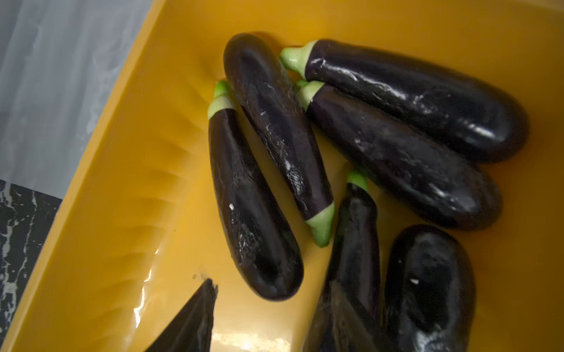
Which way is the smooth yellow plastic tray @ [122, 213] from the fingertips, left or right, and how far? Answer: The left/right displacement of the smooth yellow plastic tray @ [122, 213] relative to the tool tip is 102 millimeters left.
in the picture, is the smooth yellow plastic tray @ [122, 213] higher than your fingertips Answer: Yes.
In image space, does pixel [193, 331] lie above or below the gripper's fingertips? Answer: In the picture, pixel [193, 331] is below the gripper's fingertips.
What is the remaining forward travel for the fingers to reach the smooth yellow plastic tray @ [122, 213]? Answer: The along-axis distance from the fingertips to the smooth yellow plastic tray @ [122, 213] works out to 45 millimeters.
